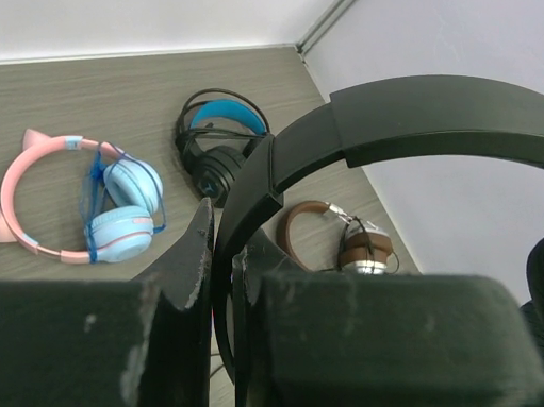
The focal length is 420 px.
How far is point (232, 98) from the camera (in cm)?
82.4
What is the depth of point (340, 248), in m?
0.770
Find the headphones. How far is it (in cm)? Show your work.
Pixel: (118, 233)
Endpoints: (4, 177), (165, 226)
Apparent span = √((165 − 4)² + (226 − 177)²) = 168 px
Real span ≈ 22.9 cm
Distance = focal length × real span / apparent span = 420 × 22.9 / 168 = 57.2 cm
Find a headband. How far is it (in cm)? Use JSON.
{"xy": [423, 115], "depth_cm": 7.7}
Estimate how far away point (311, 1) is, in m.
0.890
